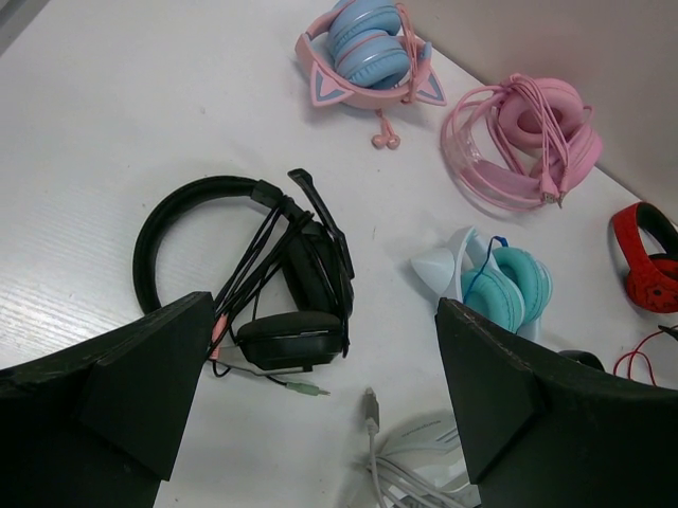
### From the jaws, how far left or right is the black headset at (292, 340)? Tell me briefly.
Maybe 1.2 in left.

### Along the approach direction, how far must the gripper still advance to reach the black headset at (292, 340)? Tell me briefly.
Around 2.8 in forward.

